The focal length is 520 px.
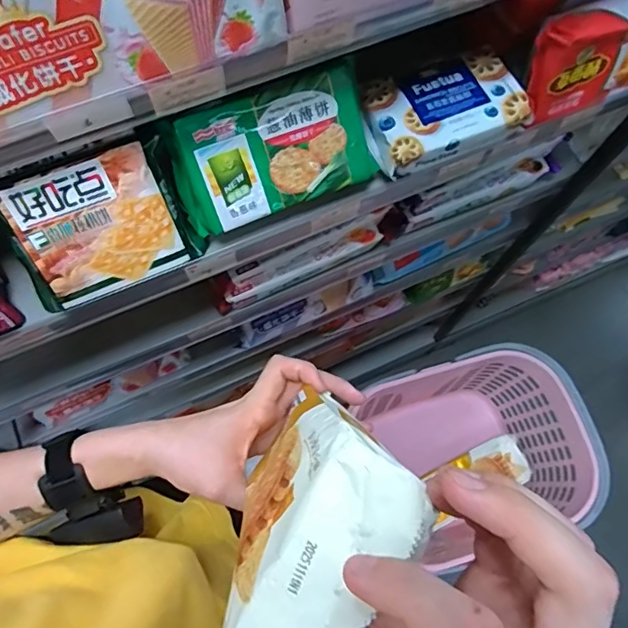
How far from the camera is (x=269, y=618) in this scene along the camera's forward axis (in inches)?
7.41

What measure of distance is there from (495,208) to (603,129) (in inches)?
7.14

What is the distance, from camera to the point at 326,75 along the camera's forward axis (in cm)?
45.0

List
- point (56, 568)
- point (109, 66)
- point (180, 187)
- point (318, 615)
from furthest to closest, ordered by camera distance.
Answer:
point (180, 187) → point (56, 568) → point (109, 66) → point (318, 615)

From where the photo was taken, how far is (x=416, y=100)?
0.512m

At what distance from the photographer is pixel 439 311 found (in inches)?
49.63

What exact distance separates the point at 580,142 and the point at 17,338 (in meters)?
0.750

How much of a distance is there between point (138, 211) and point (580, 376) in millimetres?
1845

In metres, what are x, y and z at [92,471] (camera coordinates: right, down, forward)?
(-0.172, 0.122, 0.402)

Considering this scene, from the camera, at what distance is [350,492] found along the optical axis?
192 mm

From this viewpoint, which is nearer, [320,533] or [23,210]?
[320,533]

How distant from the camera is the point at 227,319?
671 millimetres

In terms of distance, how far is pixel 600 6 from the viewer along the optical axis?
514mm

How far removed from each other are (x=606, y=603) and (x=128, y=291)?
17.26 inches

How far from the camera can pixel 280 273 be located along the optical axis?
64.5 cm

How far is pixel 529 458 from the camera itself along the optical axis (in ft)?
3.299

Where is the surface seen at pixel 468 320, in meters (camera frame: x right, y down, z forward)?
(0.448, 0.019, 1.500)

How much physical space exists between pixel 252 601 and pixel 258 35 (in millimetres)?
343

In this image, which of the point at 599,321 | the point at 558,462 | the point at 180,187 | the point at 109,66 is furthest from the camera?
the point at 599,321

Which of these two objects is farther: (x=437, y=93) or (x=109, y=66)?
(x=437, y=93)

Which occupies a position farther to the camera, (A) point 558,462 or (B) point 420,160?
(A) point 558,462

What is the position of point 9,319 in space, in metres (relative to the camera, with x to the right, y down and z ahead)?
(-0.277, 0.005, 0.470)

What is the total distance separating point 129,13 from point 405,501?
1.026 feet
